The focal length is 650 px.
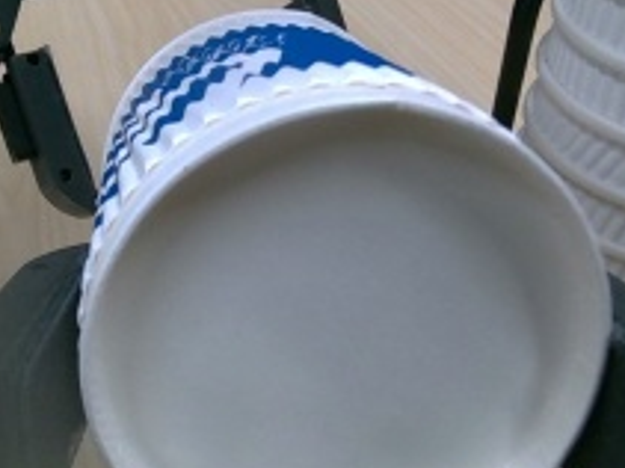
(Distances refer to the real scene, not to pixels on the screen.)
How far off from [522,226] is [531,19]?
115mm

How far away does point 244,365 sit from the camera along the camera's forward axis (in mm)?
73

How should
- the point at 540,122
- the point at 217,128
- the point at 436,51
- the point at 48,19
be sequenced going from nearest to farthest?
1. the point at 217,128
2. the point at 540,122
3. the point at 436,51
4. the point at 48,19

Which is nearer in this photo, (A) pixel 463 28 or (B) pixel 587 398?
(B) pixel 587 398

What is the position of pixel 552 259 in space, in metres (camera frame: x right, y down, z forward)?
(0.026, 0.003, 0.074)

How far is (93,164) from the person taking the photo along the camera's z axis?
1.045ft

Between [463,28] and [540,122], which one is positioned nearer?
[540,122]

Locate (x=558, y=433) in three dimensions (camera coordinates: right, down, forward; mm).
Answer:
(29, 24, 79)

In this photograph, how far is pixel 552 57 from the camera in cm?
16.4

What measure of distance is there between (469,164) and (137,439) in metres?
0.05

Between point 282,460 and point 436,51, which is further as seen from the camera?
point 436,51

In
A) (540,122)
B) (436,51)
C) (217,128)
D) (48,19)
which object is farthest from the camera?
(48,19)

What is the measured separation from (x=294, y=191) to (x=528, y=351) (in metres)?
0.03

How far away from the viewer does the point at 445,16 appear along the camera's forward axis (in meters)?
0.42

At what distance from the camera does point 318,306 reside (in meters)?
0.07

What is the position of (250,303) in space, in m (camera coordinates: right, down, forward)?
(-0.007, 0.008, 0.071)

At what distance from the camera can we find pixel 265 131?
0.06m

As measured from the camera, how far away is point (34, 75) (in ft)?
0.45

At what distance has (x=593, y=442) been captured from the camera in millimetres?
84

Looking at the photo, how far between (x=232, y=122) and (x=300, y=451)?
0.130ft

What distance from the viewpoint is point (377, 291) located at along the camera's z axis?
7.3cm

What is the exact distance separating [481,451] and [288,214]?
39 millimetres
